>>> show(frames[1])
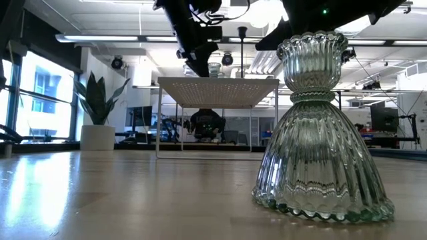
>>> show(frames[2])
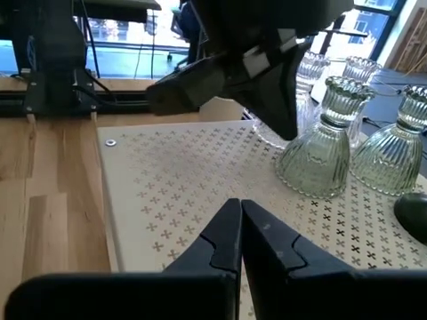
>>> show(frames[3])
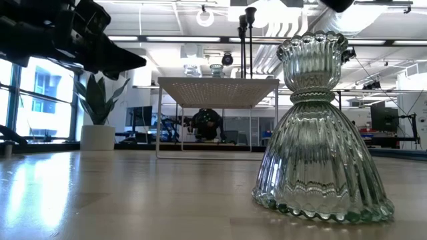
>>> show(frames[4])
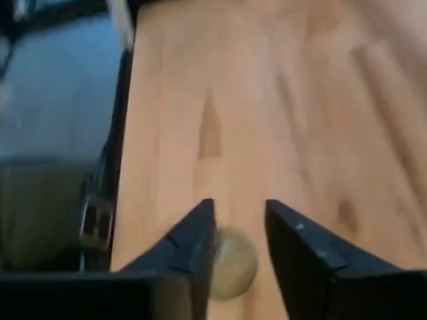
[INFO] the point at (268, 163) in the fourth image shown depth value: 323 millimetres
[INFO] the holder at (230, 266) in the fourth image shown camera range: 278 millimetres
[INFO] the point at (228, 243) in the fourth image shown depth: 290 millimetres
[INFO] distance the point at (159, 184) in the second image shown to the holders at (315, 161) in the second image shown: 134 millimetres
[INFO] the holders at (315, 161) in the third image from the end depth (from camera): 248 millimetres
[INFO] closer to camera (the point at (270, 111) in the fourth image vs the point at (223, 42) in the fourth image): the point at (270, 111) in the fourth image
